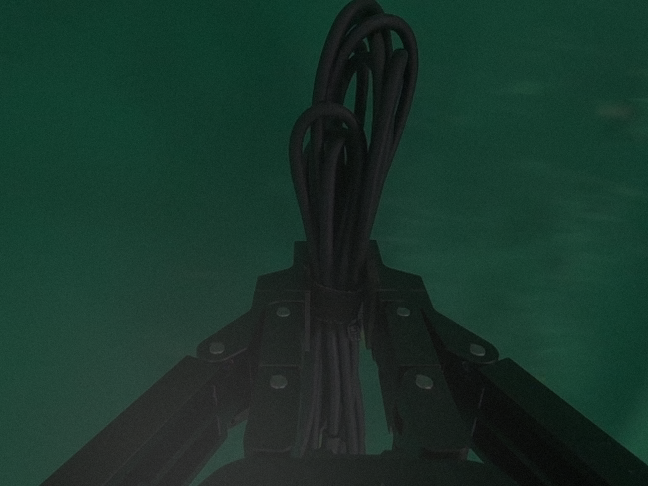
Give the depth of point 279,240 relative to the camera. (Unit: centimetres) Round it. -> The z-distance from the camera to point 279,240 is 19 centimeters.
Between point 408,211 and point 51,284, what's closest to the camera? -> Between point 408,211 and point 51,284, the one closer to the camera is point 408,211.
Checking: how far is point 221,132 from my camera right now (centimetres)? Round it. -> Seen from the camera, point 221,132 lies at a depth of 19 centimeters.
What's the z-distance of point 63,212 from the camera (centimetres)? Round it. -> The z-distance from the camera to point 63,212 is 21 centimeters.
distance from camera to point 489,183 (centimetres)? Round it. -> Measured from the camera, point 489,183 is 17 centimeters away.
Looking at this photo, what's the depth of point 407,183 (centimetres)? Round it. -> Seen from the camera, point 407,183 lies at a depth of 18 centimeters.
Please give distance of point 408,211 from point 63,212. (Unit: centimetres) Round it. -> The real-world distance between point 408,211 and point 63,212 is approximately 16 centimeters.
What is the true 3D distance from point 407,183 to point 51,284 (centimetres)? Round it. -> Measured point to point, point 407,183 and point 51,284 are 18 centimeters apart.
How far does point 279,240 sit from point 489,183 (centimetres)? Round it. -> The distance separating point 489,183 and point 279,240 is roughly 9 centimeters.
